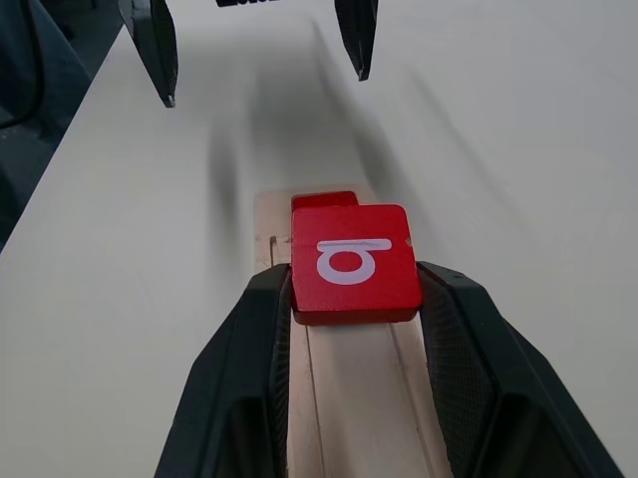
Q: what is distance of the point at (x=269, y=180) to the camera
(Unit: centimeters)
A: It's about 20.7 centimeters away.
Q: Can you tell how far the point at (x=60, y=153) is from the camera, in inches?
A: About 8.9 inches.
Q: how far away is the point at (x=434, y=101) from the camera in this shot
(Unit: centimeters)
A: That's 24.3 centimeters.
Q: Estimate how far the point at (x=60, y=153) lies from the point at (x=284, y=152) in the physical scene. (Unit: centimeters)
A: Straight line: 13.0 centimeters.
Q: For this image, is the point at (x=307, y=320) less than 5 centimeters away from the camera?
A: No.
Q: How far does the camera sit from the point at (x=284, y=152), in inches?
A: Estimated at 8.7 inches.
